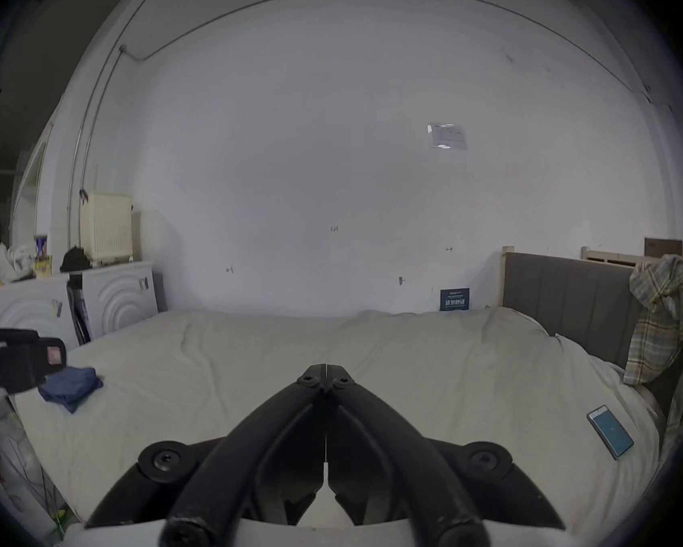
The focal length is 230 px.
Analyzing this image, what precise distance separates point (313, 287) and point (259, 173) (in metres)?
0.72

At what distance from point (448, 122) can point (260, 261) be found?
4.456 ft

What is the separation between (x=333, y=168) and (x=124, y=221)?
4.944ft

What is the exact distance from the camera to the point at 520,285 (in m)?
0.87

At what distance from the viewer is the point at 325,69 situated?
104.8 centimetres

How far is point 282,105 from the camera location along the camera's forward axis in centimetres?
110.7

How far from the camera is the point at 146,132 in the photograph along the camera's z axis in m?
1.20

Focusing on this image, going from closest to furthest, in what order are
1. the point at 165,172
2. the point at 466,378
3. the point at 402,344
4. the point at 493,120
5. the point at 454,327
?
the point at 466,378 → the point at 402,344 → the point at 454,327 → the point at 493,120 → the point at 165,172

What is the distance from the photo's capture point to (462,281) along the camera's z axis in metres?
1.15

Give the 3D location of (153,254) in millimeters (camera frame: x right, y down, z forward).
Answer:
(-1403, -135, 1323)

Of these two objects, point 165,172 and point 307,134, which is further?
point 165,172

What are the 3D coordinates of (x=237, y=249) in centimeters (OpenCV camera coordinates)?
(-61.1, -13.8, 124.9)

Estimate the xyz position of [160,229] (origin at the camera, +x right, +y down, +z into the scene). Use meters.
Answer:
(-1.299, -0.311, 1.289)

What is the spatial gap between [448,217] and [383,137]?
554 millimetres

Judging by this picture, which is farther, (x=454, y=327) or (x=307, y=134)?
(x=307, y=134)

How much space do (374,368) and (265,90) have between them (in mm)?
1626

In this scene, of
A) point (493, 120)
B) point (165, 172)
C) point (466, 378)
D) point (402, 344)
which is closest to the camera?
point (466, 378)

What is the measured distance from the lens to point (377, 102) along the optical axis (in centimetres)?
106.0

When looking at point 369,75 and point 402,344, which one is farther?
point 369,75

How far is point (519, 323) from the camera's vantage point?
76.2 cm

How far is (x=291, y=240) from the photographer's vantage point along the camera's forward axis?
1.21 metres

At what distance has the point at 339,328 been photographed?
986 millimetres

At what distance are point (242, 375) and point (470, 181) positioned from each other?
54.08 inches
